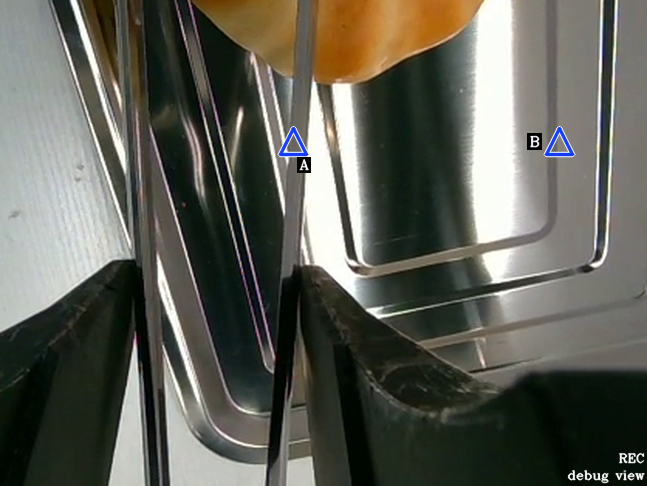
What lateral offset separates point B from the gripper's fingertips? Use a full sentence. The arm's lateral step to align the jaws with point B is 5 inches to the right.
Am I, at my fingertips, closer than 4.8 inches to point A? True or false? True
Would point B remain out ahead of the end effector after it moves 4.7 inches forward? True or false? False
